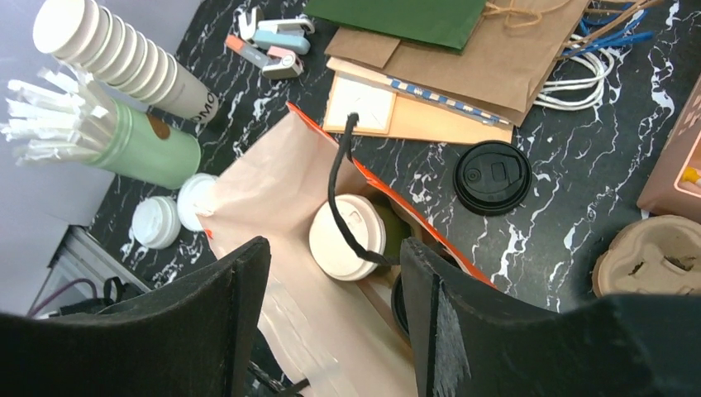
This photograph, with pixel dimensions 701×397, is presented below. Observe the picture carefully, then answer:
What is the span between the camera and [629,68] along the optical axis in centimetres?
42.1

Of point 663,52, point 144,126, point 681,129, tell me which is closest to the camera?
point 681,129

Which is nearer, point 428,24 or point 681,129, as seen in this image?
point 681,129

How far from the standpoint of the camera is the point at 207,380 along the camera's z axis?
0.277ft

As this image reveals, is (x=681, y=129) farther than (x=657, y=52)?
No

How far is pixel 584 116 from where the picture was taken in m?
0.428

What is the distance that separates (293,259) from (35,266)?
656 millimetres

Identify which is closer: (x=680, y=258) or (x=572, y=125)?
(x=680, y=258)

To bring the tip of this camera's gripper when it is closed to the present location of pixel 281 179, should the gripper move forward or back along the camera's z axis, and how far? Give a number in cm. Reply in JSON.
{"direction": "forward", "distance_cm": 14.8}

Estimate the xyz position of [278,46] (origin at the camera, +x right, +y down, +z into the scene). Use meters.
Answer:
(-0.119, -0.256, 0.589)

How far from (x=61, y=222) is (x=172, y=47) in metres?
0.409

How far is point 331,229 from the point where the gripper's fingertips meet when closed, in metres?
0.227

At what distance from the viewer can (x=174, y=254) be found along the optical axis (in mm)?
610

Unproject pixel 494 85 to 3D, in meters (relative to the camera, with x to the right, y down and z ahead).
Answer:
(0.168, -0.136, 0.417)

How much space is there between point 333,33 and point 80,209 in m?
0.605

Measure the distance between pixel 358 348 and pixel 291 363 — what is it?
0.087 m

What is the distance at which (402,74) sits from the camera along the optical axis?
0.483 meters

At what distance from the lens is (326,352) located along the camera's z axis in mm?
257

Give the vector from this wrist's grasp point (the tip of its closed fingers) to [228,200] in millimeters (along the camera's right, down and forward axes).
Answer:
(-87, -19, 126)

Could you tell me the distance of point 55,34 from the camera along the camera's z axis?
42.1 cm

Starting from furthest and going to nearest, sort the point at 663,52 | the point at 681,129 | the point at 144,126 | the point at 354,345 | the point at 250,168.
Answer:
the point at 144,126 > the point at 663,52 > the point at 681,129 > the point at 354,345 > the point at 250,168

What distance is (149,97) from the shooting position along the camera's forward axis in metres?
0.524

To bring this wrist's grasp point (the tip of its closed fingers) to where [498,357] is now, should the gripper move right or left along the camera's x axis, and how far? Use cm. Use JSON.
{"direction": "right", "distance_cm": 3.1}

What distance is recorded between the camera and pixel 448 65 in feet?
1.489

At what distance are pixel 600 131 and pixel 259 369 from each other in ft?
1.777

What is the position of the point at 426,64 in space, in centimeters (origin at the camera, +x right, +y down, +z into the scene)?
(9.9, -18.1, 46.9)

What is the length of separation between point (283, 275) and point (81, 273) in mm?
606
